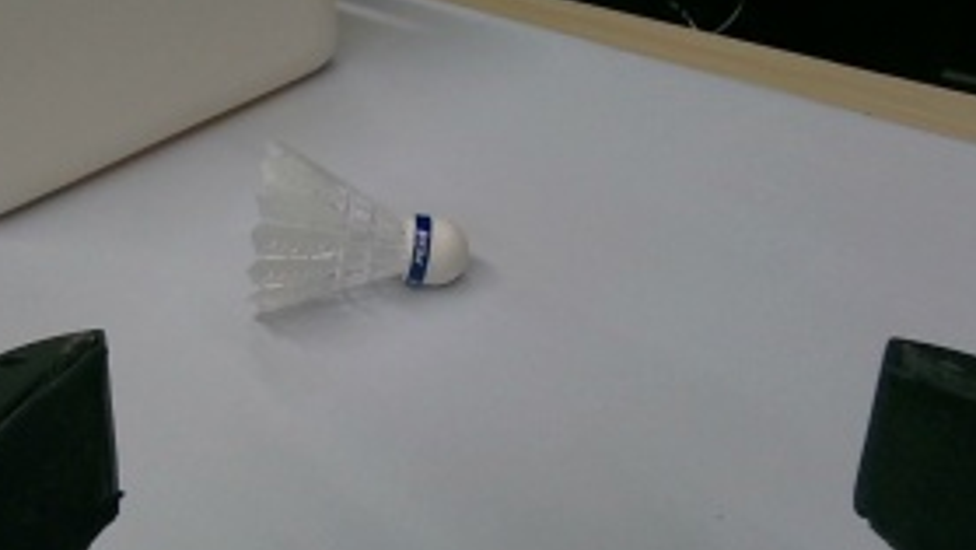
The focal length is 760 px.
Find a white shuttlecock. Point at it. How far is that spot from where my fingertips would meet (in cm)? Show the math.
Where the fingertips would meet: at (467, 356), depth ≈ 11.2 cm
White shuttlecock: at (351, 250), depth ≈ 27.3 cm
Ahead = object depth - fingertip depth = 27.3 - 11.2 = 16.1 cm
Right of the fingertips ≈ -2.9 cm
Down from the fingertips ≈ -2.6 cm
Total distance = √(ahead² + right² + down²) = √(16.1² + (-2.9)² + (-2.6)²) = 16.6 cm
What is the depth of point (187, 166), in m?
0.374
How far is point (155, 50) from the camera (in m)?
0.358
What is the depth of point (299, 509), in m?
0.214
